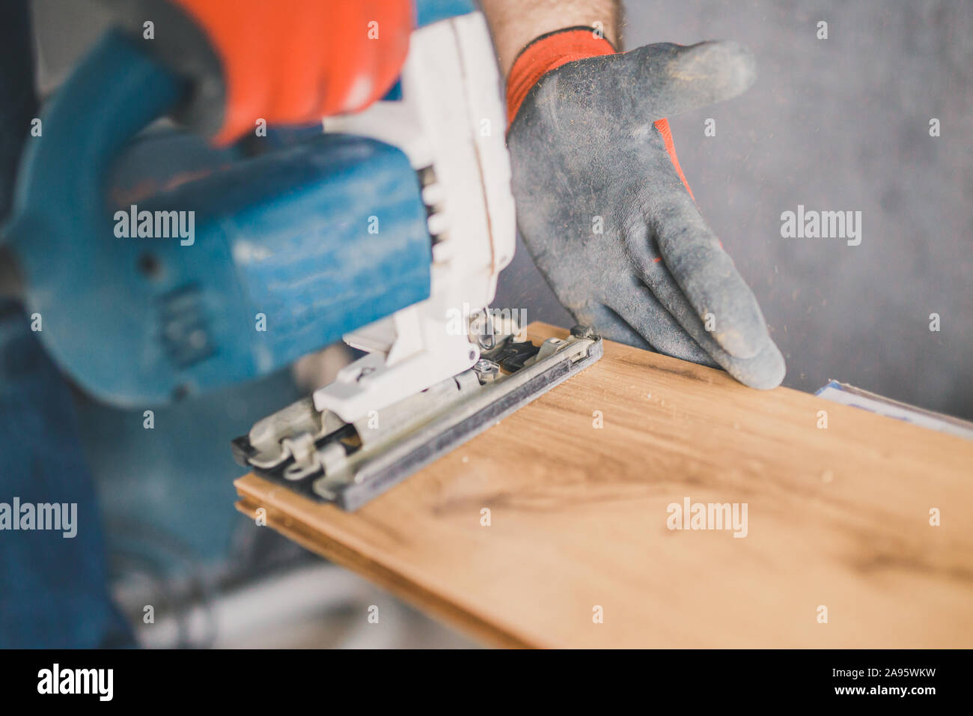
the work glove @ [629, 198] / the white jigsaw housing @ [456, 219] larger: work glove
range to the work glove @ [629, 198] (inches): 18.4
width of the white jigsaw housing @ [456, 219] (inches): 3.7
